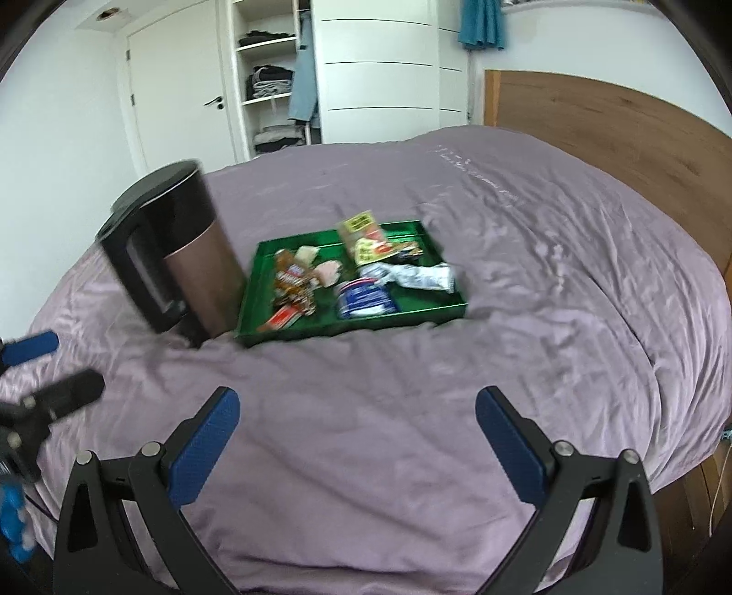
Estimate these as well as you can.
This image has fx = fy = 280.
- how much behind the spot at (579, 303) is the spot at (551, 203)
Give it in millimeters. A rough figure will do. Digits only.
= 145
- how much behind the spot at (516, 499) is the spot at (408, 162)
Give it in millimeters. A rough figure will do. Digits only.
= 662
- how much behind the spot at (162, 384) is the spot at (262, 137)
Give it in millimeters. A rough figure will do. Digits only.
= 1180
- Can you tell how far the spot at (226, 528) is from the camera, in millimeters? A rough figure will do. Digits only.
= 170
